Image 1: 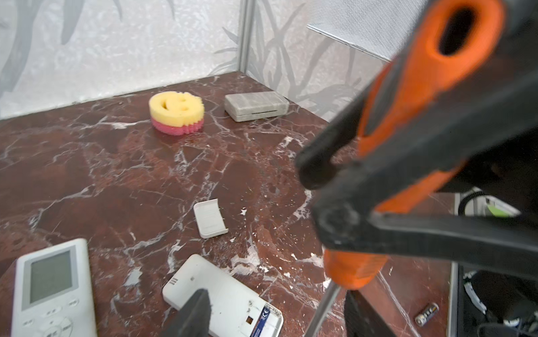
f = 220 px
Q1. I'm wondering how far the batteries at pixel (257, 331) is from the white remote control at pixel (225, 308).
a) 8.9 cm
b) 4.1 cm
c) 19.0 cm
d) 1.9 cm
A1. b) 4.1 cm

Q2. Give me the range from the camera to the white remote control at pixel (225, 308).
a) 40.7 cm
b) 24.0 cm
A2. b) 24.0 cm

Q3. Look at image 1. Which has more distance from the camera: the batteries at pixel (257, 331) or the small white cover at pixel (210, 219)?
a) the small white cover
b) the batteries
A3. a) the small white cover

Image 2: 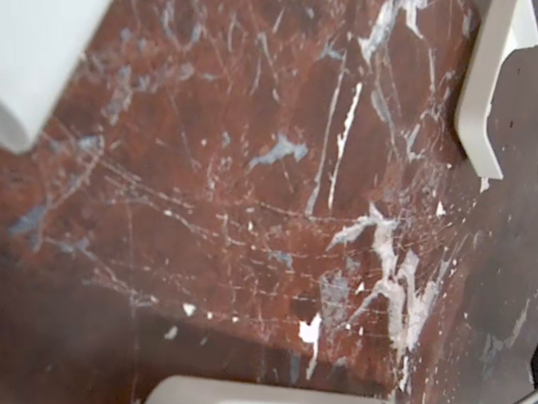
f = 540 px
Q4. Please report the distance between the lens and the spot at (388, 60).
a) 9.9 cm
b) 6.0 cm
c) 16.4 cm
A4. c) 16.4 cm

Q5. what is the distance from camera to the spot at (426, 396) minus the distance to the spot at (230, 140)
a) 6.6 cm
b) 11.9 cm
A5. b) 11.9 cm

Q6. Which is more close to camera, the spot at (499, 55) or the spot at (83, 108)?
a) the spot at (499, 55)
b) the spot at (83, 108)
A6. b) the spot at (83, 108)

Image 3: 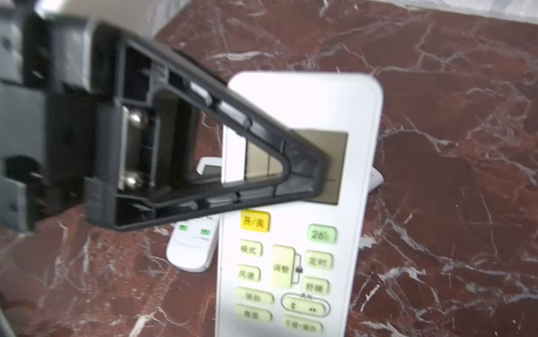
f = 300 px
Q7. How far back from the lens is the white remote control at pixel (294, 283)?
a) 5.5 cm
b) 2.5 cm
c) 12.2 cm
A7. c) 12.2 cm

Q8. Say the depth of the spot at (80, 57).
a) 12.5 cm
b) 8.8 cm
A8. b) 8.8 cm

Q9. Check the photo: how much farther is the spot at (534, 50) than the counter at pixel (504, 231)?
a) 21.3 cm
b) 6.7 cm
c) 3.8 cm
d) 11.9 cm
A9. d) 11.9 cm

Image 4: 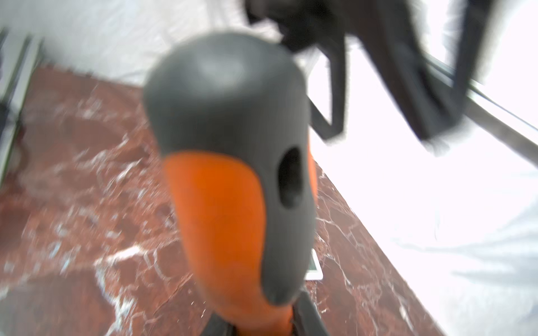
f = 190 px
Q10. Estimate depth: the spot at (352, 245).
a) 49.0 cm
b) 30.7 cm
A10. a) 49.0 cm

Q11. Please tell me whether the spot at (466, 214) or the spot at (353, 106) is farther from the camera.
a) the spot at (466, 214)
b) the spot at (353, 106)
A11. b) the spot at (353, 106)

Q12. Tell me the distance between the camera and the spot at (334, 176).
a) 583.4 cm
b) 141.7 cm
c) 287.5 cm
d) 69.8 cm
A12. d) 69.8 cm

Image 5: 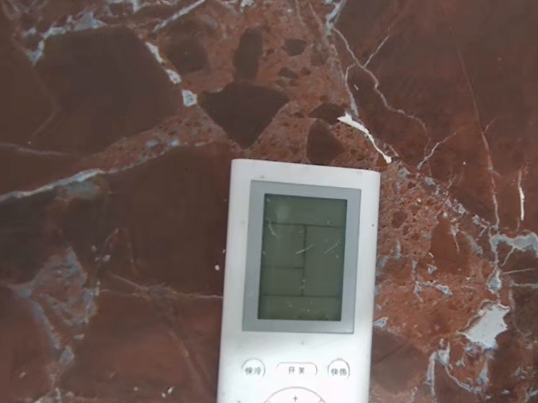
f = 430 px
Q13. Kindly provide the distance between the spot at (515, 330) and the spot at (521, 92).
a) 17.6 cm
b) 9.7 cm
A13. b) 9.7 cm

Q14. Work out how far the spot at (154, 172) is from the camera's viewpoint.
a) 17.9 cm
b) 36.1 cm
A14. a) 17.9 cm

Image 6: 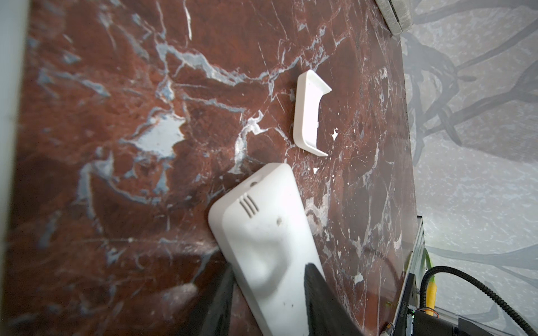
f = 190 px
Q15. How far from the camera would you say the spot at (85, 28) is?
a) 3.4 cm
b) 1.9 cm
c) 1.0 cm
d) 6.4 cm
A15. d) 6.4 cm

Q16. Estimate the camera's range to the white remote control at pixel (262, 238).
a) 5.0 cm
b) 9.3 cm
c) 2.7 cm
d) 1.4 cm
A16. b) 9.3 cm

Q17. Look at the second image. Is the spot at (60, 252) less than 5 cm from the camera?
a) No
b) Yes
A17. a) No

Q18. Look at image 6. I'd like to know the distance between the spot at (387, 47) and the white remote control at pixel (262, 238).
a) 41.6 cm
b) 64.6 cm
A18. a) 41.6 cm

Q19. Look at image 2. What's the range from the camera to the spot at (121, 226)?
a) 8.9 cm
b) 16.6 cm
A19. a) 8.9 cm

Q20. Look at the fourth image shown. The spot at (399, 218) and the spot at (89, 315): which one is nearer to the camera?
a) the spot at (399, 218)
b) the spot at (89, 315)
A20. b) the spot at (89, 315)

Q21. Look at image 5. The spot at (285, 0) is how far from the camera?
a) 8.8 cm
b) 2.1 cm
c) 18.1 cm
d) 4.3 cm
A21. c) 18.1 cm

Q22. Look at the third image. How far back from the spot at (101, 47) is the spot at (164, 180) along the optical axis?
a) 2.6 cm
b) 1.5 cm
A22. a) 2.6 cm

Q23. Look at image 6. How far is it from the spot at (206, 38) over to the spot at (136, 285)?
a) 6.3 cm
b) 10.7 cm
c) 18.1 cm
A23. b) 10.7 cm

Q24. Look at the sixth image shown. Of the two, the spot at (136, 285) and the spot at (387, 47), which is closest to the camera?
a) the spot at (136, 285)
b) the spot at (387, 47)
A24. a) the spot at (136, 285)

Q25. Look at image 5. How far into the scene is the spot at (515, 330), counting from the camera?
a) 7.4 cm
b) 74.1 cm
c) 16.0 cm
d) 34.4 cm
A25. c) 16.0 cm

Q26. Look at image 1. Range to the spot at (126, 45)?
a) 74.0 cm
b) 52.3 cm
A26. b) 52.3 cm

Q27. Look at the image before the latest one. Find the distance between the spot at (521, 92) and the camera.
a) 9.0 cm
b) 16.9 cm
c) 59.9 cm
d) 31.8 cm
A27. b) 16.9 cm

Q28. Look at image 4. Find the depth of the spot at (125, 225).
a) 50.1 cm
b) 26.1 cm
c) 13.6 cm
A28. b) 26.1 cm

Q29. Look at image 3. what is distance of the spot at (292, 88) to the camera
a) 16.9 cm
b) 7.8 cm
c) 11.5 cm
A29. c) 11.5 cm

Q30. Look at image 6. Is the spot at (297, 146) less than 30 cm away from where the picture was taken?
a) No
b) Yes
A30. b) Yes

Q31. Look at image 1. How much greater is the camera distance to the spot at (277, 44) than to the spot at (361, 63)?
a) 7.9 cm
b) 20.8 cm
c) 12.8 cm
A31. c) 12.8 cm

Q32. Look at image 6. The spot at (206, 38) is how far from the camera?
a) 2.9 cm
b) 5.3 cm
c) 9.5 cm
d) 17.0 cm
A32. c) 9.5 cm

